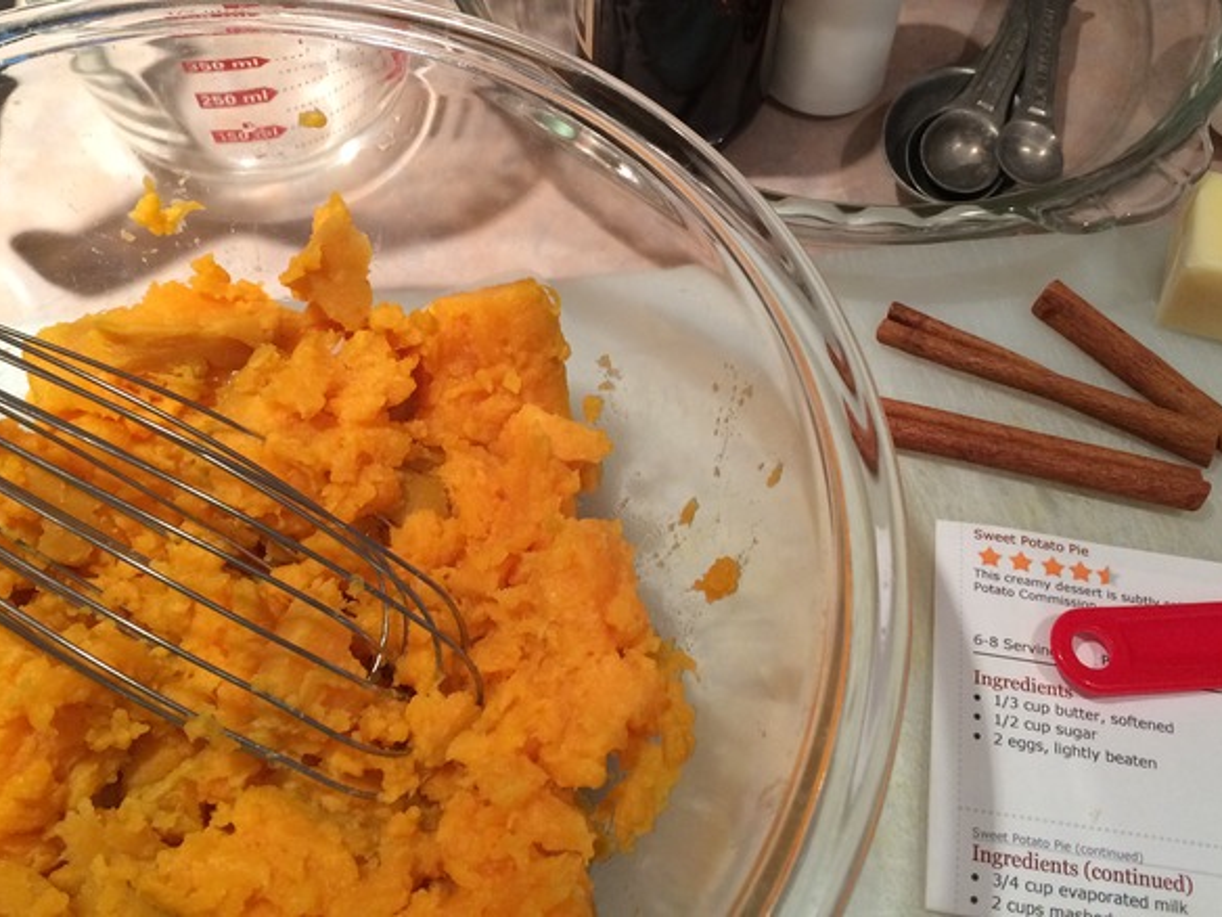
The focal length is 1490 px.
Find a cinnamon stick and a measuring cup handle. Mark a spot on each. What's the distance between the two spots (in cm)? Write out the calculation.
Cinnamon stick: pixel (1045, 382), depth ≈ 34.0 cm
Measuring cup handle: pixel (1210, 643), depth ≈ 30.6 cm
Offset across the image ≈ 6.1 cm
Depth offset = 34.0 - 30.6 = 3.4 cm
Straight-line distance = √(offset across the image² + depth offset²) = √(6.1² + 3.4²) = 7.0 cm
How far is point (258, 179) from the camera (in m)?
0.325
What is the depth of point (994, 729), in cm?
30.1
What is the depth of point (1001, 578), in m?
0.317
